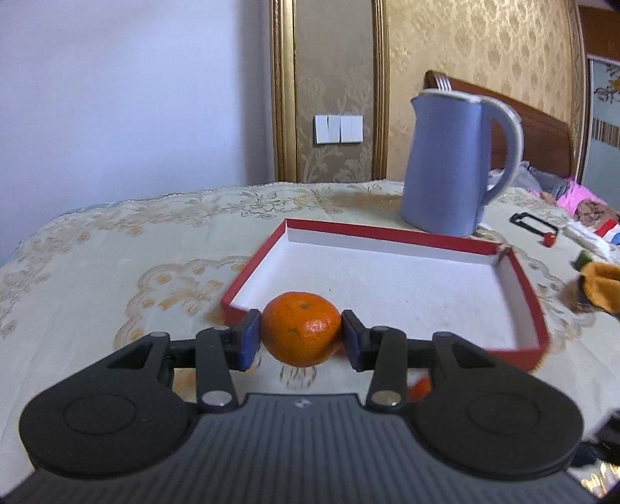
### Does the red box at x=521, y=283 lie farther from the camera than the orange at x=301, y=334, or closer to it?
farther

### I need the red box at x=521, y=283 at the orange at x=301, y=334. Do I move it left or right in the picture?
left

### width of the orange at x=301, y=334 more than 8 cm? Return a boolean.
false

